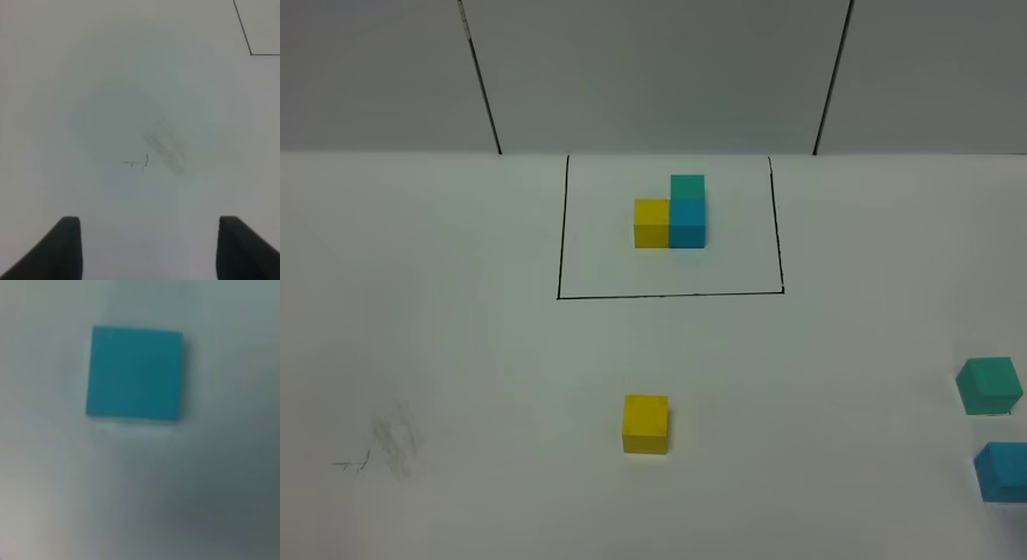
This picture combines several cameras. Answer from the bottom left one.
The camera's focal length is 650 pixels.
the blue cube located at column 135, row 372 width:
4.0cm
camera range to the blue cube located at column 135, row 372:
28.0cm
